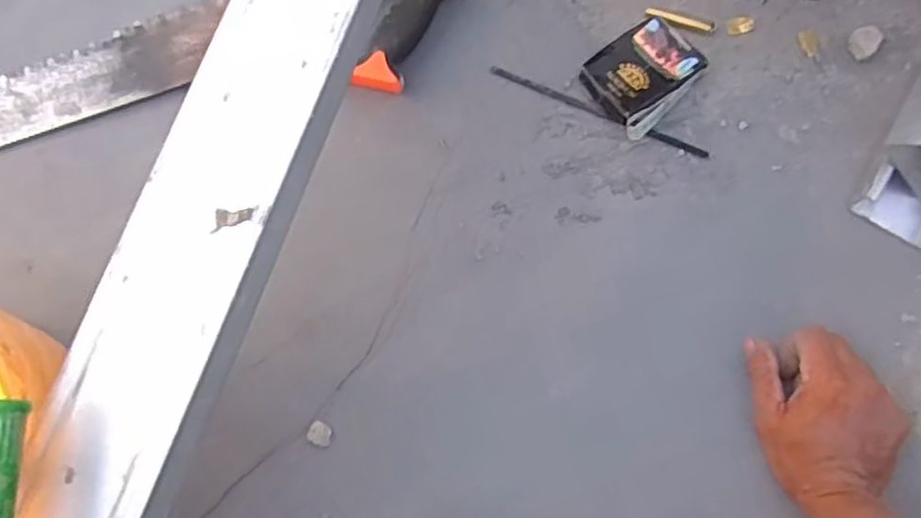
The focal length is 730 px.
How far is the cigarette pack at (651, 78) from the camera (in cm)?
59.8
